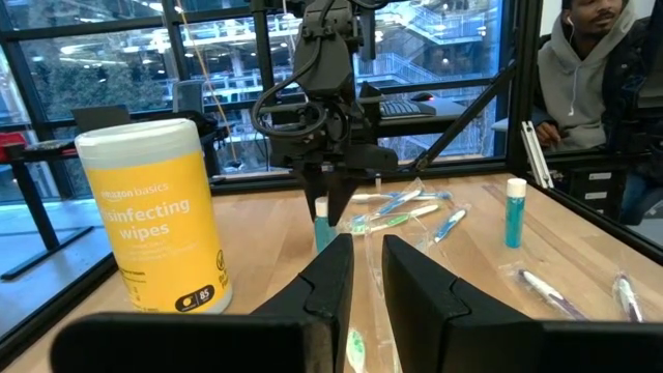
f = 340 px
Question: If a torch held at the camera lights two identical objects, which ends up lit more weakly, the yellow cylindrical canister at pixel (141, 156) or the white cap at pixel (516, 184)?
(A) the yellow cylindrical canister
(B) the white cap
Answer: B

Question: Listing them left to right as the camera sees them, which should I name first, the white cap at pixel (516, 184) or the yellow cylindrical canister at pixel (141, 156)?
(A) the yellow cylindrical canister
(B) the white cap
Answer: A

Question: Which way should the white cap at pixel (516, 184) be pushed to move it toward the nearest side edge of the photo, right or left?
(A) right
(B) left
Answer: A

